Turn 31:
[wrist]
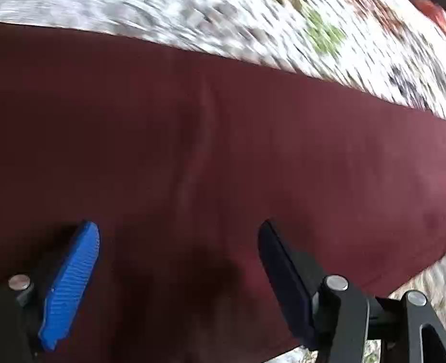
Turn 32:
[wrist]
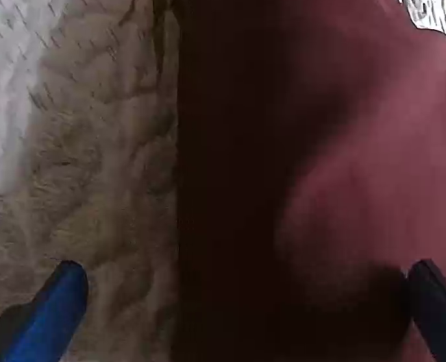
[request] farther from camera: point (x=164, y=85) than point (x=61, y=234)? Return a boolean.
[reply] True
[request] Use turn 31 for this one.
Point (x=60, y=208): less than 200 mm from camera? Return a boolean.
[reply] True
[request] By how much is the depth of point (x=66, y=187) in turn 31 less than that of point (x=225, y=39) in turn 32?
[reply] 20 mm
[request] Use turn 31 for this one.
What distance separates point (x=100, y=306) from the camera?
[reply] Roughly 97 mm
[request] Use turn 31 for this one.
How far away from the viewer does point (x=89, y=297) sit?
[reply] Roughly 97 mm
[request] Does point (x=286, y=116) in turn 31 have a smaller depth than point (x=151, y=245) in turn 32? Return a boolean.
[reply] False
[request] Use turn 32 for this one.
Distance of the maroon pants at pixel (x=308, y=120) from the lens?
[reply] Roughly 113 mm
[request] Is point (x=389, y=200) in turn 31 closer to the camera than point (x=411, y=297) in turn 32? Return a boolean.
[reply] False
